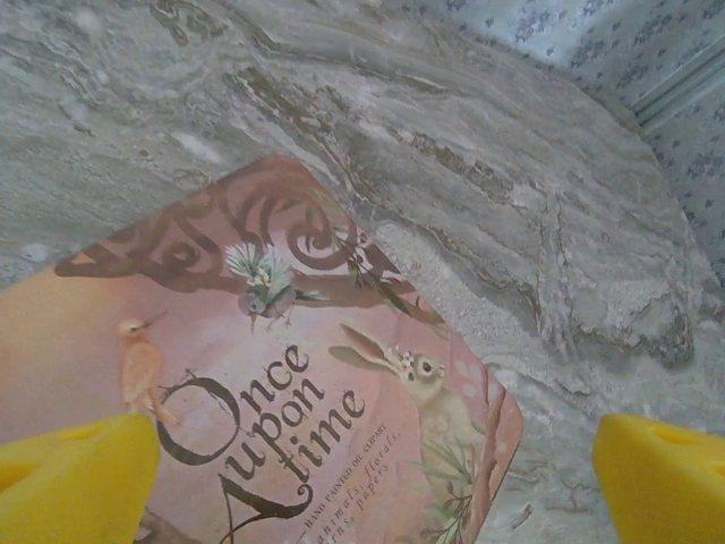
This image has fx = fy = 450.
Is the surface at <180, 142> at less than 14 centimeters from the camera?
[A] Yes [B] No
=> [B] No
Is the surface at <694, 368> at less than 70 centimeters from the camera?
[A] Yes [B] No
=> [A] Yes
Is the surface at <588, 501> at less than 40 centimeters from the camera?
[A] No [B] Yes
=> [B] Yes
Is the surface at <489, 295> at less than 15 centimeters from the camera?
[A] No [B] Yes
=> [A] No
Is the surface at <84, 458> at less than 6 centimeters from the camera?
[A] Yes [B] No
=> [B] No
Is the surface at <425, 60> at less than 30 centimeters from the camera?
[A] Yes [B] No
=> [B] No
